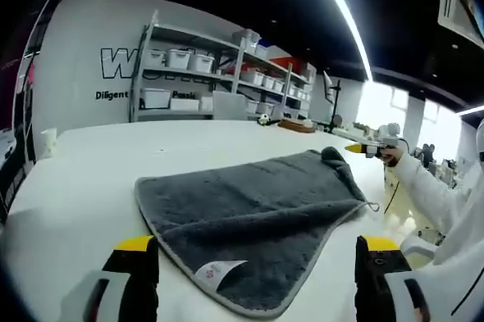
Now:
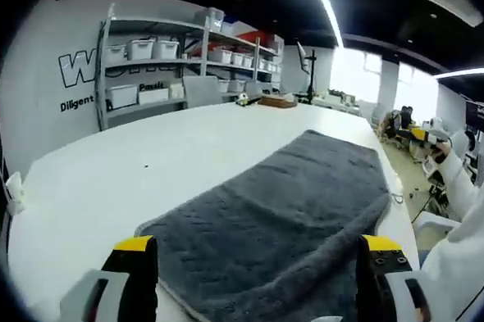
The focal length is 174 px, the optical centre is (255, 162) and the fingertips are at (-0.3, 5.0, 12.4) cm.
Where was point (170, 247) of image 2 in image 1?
[155, 192]
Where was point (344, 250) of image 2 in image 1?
[283, 221]
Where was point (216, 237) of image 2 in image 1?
[191, 194]
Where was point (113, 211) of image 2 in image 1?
[125, 170]
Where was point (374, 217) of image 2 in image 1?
[328, 210]
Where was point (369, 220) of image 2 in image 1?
[319, 210]
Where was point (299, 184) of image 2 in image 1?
[275, 181]
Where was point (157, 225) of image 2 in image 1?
[153, 180]
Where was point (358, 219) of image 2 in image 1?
[306, 206]
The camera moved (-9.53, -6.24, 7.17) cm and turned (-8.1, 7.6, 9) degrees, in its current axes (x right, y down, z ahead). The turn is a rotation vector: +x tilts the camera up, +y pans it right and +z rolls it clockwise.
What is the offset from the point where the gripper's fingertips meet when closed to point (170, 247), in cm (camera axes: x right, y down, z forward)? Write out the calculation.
In image 1: (155, 192)
Lens distortion: too large to triangulate
Estimated depth ≈ 18.2 cm
Right of the camera ≈ -10.8 cm
Down from the camera ≈ 10.7 cm
Offset = (right, down, depth) − fingertips = (-10.8, 10.7, 18.2) − (-0.3, 5.0, 12.4) = (-10.5, 5.7, 5.8) cm
Between the fingers? no
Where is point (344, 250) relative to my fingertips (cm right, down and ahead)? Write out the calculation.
In image 1: (283, 221)
Lens distortion: too large to triangulate
Estimated depth ≈ 17.4 cm
Right of the camera ≈ 11.0 cm
Down from the camera ≈ 10.8 cm
Offset = (right, down, depth) − fingertips = (11.0, 10.8, 17.4) − (-0.3, 5.0, 12.4) = (11.3, 5.8, 5.0) cm
Between the fingers? no
